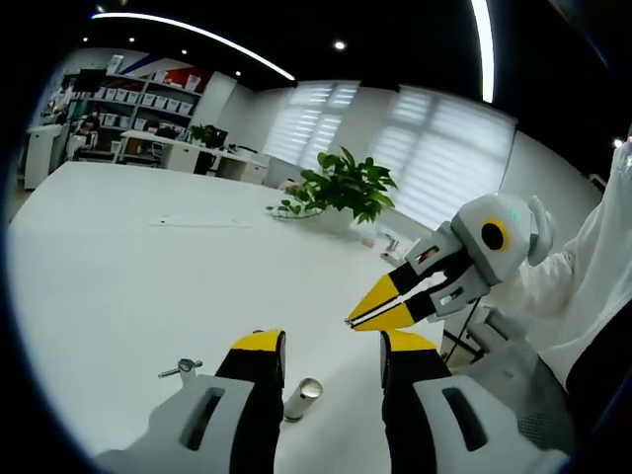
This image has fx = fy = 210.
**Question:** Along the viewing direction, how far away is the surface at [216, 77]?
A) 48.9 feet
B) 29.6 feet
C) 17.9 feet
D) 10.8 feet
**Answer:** D)

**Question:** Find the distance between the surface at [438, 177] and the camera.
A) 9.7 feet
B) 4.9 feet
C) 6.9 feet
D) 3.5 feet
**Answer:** C)

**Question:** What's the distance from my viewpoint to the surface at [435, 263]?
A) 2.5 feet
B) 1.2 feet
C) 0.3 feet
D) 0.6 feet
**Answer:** D)

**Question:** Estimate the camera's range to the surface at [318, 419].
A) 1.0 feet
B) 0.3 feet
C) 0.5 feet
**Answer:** C)

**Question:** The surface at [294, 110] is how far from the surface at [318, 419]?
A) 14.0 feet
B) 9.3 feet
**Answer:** A)

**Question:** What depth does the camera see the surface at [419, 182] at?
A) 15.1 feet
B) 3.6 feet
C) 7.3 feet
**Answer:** C)

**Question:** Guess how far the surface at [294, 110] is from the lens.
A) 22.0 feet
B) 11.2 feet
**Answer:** B)

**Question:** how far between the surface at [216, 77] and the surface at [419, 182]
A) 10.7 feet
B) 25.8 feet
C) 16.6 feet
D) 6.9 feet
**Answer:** C)

